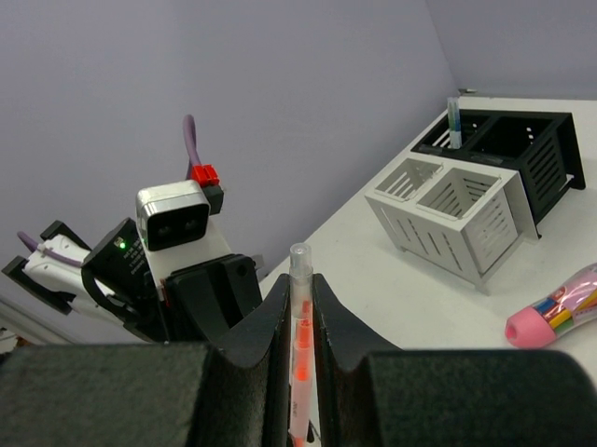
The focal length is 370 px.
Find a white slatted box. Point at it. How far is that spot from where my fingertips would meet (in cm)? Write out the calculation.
Where the fingertips would meet: at (302, 273), depth ≈ 14.9 cm
White slatted box: at (473, 237), depth ≈ 43.7 cm
Forward = object depth − fingertip depth = 43.7 − 14.9 = 28.8 cm
Right of the fingertips ≈ 20.2 cm
Down from the fingertips ≈ -0.9 cm
Distance = √(forward² + right² + down²) = √(28.8² + 20.2² + (-0.9)²) = 35.2 cm
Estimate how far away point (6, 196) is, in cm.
60.1
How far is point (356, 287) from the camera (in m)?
0.63
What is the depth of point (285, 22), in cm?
70.1
